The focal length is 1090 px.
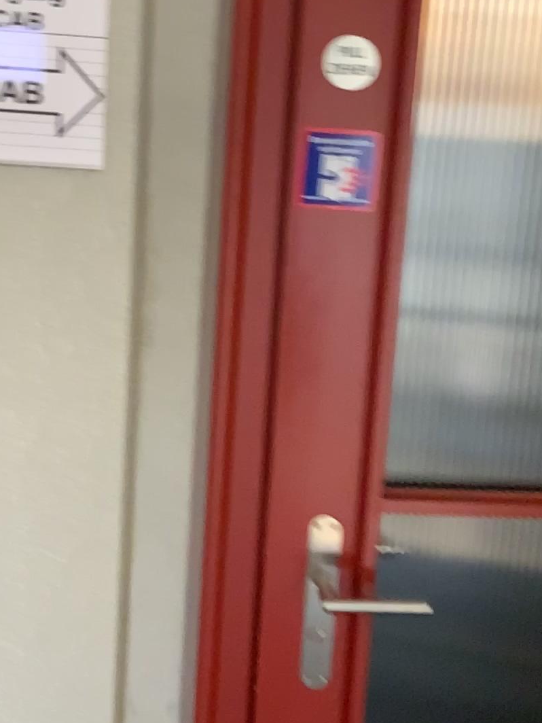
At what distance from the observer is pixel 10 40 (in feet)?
3.75

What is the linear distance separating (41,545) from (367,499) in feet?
1.32

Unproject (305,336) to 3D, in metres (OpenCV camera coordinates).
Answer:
(0.04, -0.03, 1.32)

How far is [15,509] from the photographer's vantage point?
128cm

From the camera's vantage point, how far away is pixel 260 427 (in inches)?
53.3

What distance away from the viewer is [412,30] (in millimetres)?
1258

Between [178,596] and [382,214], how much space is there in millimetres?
517

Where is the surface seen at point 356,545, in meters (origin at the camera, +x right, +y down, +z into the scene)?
(0.11, 0.23, 1.39)

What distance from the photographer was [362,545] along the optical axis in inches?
55.0

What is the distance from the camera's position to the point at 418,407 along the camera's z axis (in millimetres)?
3915

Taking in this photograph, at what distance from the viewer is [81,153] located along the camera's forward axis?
1.18m

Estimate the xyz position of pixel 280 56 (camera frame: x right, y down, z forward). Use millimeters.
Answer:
(11, -351, 1249)

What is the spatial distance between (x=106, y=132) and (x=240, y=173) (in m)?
0.18

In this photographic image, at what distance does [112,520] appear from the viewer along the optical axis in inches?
50.6

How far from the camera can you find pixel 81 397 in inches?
49.3
